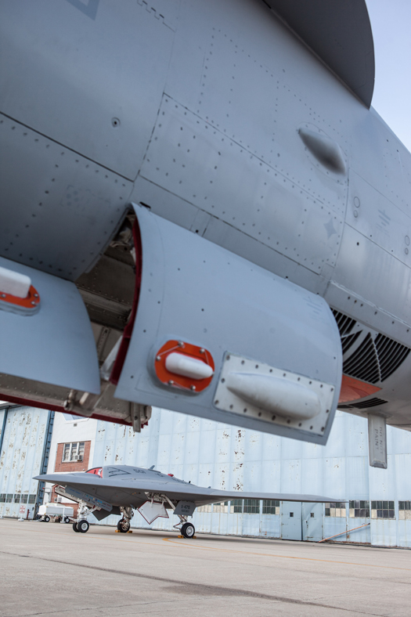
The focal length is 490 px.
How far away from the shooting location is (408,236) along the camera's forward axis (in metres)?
4.73

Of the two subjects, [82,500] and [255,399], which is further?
[82,500]

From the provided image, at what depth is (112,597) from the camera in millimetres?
4605

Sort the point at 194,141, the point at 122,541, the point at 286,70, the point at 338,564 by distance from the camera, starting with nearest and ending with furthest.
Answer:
the point at 194,141 → the point at 286,70 → the point at 338,564 → the point at 122,541

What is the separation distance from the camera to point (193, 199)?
3.12 metres

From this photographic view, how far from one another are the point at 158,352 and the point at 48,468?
3555 centimetres

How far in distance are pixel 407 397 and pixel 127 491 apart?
1476cm

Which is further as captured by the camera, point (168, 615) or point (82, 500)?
point (82, 500)

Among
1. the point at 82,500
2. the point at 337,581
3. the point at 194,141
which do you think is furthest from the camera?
the point at 82,500

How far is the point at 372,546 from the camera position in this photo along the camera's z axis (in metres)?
20.4

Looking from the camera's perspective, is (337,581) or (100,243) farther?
(337,581)

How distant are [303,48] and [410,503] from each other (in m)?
19.9

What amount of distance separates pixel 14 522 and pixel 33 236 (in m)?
30.4

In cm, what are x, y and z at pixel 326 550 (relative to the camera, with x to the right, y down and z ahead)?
(397, 789, 1616)

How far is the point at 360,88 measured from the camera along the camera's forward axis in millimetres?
4363

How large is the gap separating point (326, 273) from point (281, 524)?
73.9ft

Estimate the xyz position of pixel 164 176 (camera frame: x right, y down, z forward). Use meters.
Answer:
(-0.25, -0.80, 2.98)

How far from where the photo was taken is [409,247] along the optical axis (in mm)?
4723

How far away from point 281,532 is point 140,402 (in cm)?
2376

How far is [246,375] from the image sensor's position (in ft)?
9.16

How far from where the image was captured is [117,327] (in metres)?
3.83

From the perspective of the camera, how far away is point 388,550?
58.8 ft

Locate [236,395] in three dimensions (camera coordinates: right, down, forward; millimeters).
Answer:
(175, 483, 2762)
